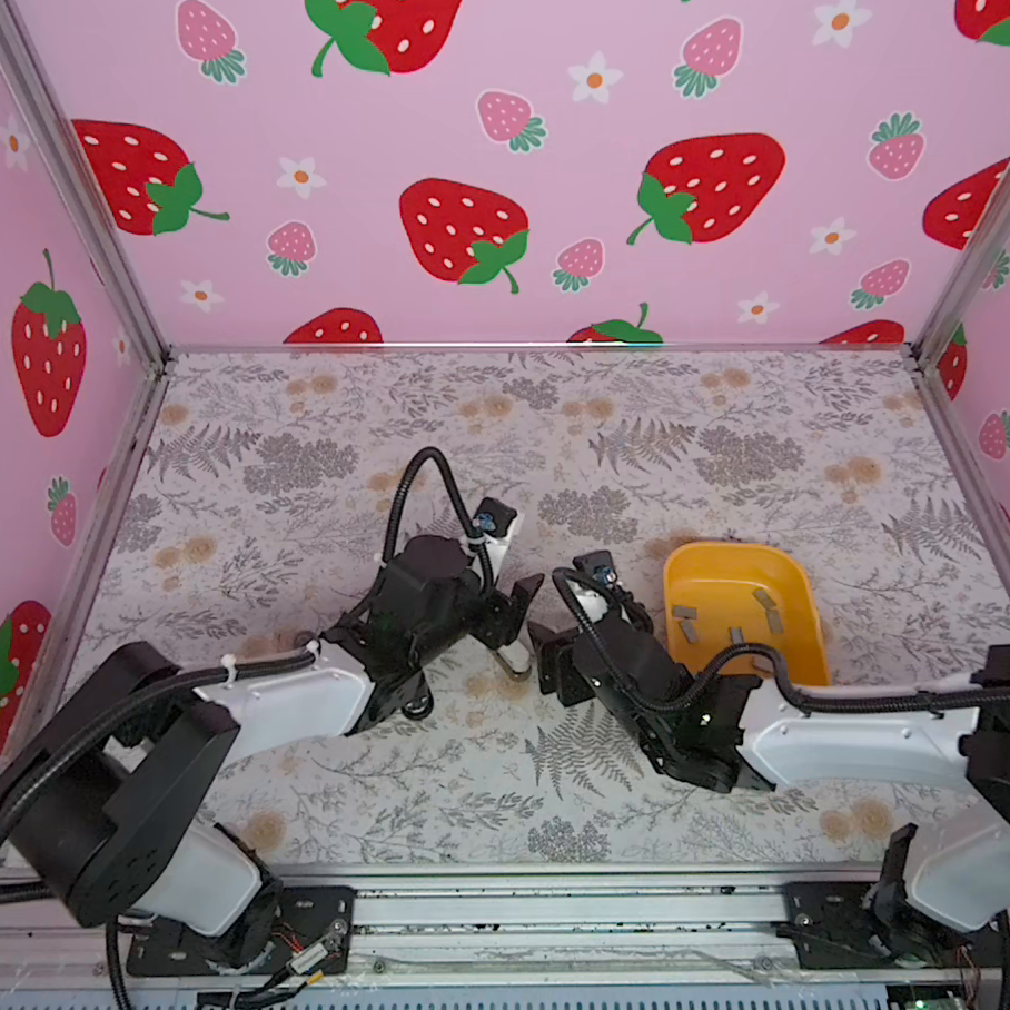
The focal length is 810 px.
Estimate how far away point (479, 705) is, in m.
0.898
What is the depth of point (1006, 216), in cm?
105.8
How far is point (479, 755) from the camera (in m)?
0.862
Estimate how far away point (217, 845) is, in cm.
57.8
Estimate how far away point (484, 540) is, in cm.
75.6
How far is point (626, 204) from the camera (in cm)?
109.0
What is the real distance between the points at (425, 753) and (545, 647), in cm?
20.5
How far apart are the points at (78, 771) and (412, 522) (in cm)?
60.5
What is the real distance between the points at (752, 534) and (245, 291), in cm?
79.0
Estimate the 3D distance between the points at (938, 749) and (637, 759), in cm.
42.1
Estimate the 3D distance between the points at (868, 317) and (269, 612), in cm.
95.6
